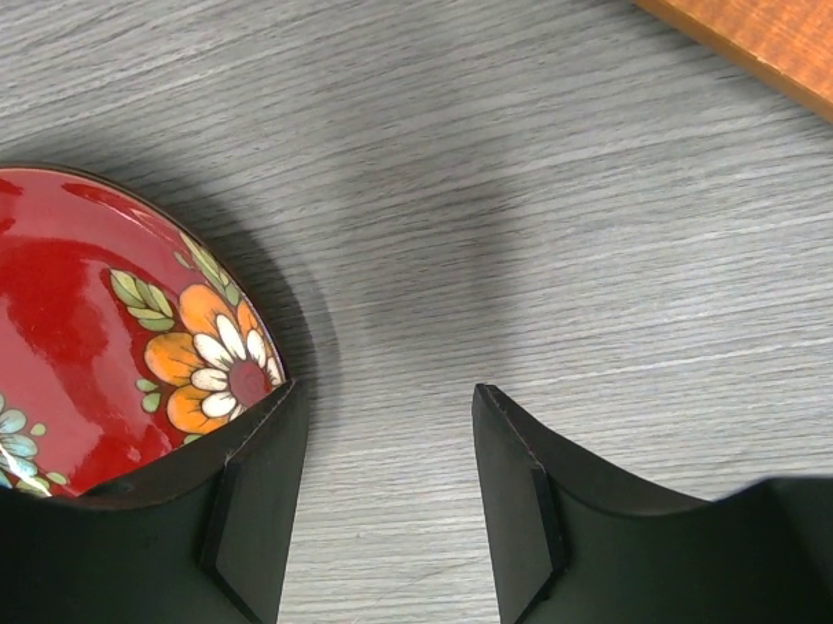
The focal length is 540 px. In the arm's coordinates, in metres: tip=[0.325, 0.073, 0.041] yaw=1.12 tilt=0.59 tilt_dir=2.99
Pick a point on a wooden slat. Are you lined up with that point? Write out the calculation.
Wooden slat: at (782, 40)
Where the gripper would land: (405, 361)
Gap right in the picture ≈ 0.081 m
Gap up in the picture ≈ 0.087 m
Picture right, in the arm's axes = (cos(yaw), sin(yaw)) = (cos(1.12), sin(1.12)) = (0.436, 0.900)
Picture up, in the arm's axes = (-sin(yaw), cos(yaw)) = (-0.900, 0.436)
Move = gap right · picture right + gap up · picture up = 0.081 · (0.436, 0.900) + 0.087 · (-0.900, 0.436) = (-0.043, 0.111) m
Target = tip + move = (0.325, 0.073) + (-0.043, 0.111) = (0.282, 0.184) m
Length of the move = √((-0.043)² + 0.111²) = 0.119 m
Lined up (within 0.02 m)? 0.119 ≥ 0.02, so no
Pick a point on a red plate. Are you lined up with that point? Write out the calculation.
Red plate: at (110, 342)
Where the gripper would land: (405, 361)
Gap right in the picture ≈ -0.101 m
Gap up in the picture ≈ 0.001 m
Picture right, in the arm's axes = (cos(yaw), sin(yaw)) = (cos(1.12), sin(1.12)) = (0.436, 0.900)
Picture up, in the arm's axes = (-sin(yaw), cos(yaw)) = (-0.900, 0.436)
Move = gap right · picture right + gap up · picture up = -0.101 · (0.436, 0.900) + 0.001 · (-0.900, 0.436) = (-0.045, -0.090) m
Target = tip + move = (0.325, 0.073) + (-0.045, -0.090) = (0.280, -0.017) m
Length of the move = √((-0.045)² + (-0.090)²) = 0.101 m
Lined up (within 0.02 m)? 0.101 ≥ 0.02, so no
